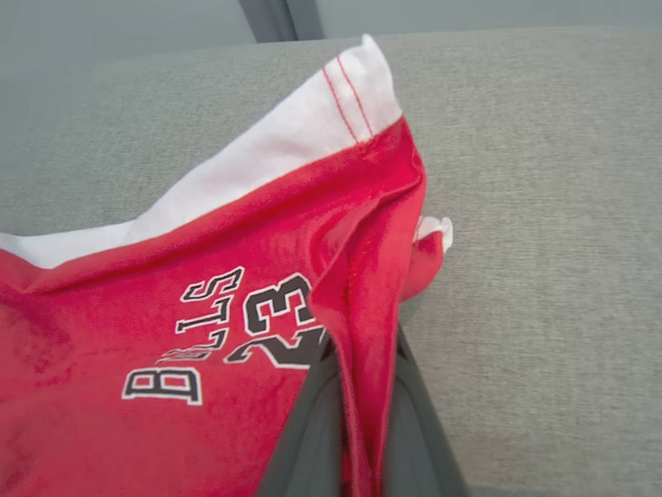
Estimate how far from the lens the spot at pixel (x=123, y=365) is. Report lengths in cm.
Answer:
Roughly 16.9 cm.
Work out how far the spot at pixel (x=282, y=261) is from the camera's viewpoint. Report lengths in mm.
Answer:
That's 166 mm.
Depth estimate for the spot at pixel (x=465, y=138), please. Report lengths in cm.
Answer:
Maybe 18.8 cm.
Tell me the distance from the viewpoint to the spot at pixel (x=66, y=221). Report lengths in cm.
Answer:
Approximately 21.8 cm.
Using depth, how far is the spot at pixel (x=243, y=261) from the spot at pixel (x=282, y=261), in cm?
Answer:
2.5 cm
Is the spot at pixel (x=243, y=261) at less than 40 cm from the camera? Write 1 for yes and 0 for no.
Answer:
1
